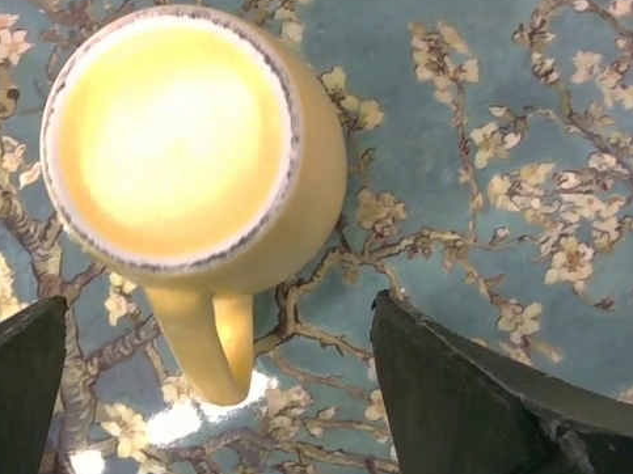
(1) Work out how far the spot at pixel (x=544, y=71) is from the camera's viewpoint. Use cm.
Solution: 21.8
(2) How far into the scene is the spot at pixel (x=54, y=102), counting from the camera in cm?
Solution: 11.5
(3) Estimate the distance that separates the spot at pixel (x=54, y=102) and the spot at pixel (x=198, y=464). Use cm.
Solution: 16.1
